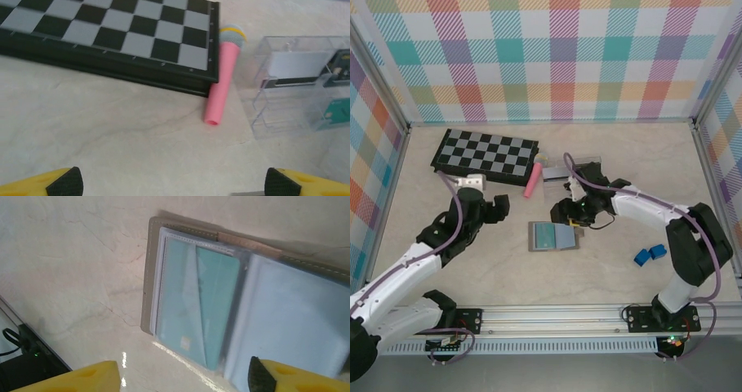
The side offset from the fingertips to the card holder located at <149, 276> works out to 30 millimeters left.
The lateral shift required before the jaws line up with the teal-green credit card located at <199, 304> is 11 millimeters right.
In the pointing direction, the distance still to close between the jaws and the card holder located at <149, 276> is 122 millimeters.
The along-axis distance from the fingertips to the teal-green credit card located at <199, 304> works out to 75 millimeters.
